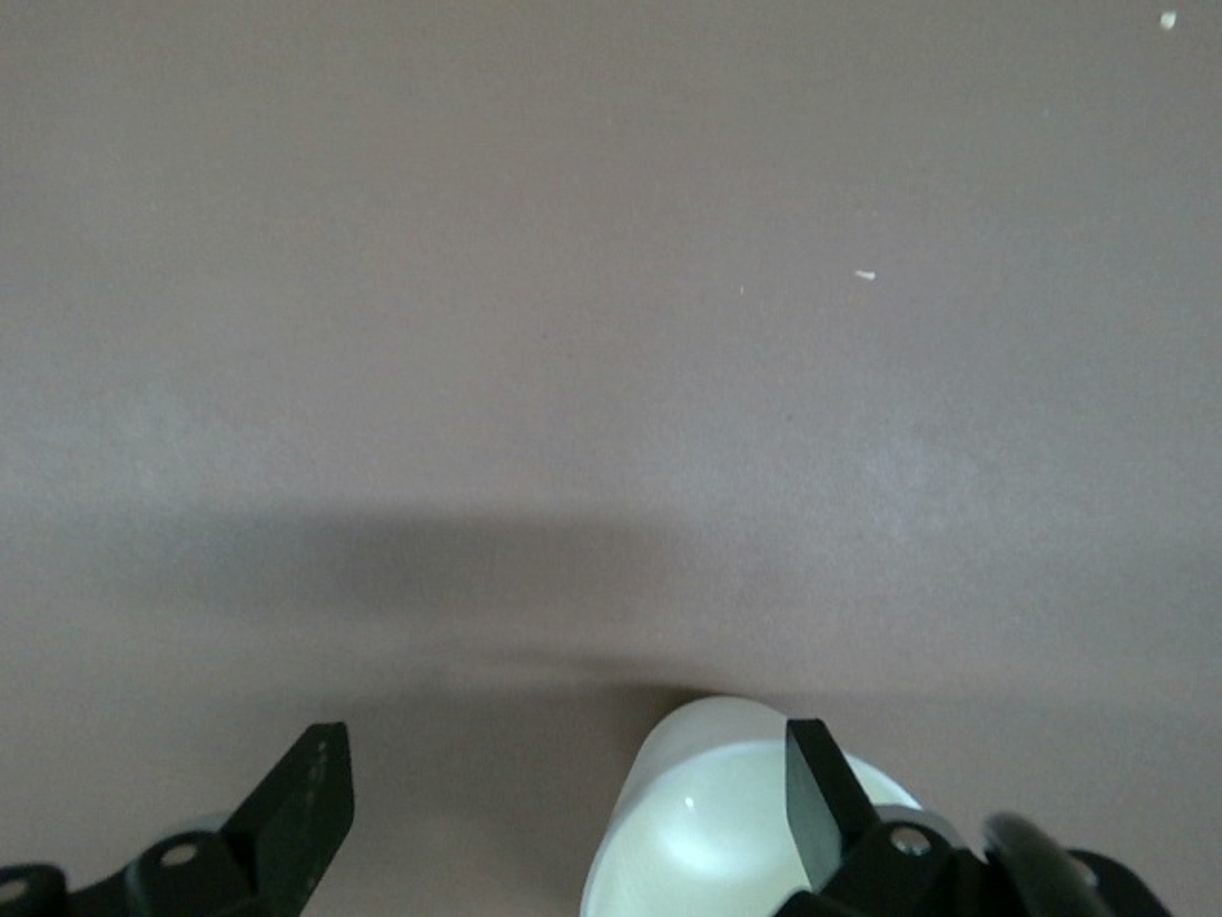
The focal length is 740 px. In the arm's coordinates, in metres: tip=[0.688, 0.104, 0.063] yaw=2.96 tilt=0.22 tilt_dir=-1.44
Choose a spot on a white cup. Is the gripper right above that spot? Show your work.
White cup: pixel (697, 841)
Spot straight below the gripper: (594, 675)
Gap right in the picture ≈ 0.031 m
Gap up in the picture ≈ -0.048 m
Picture right, in the arm's axes = (cos(yaw), sin(yaw)) = (cos(2.96), sin(2.96)) = (-0.984, 0.181)
Picture up, in the arm's axes = (-sin(yaw), cos(yaw)) = (-0.181, -0.984)
Move = gap right × picture right + gap up × picture up = 0.031 × (-0.984, 0.181) + (-0.048) × (-0.181, -0.984) = (-0.022, 0.053) m
Target = tip + move = (0.688, 0.104) + (-0.022, 0.053) = (0.666, 0.157) m
Length of the move = √((-0.022)² + 0.053²) = 0.057 m
Lined up (within 0.02 m)? 0.057 ≥ 0.02, so no
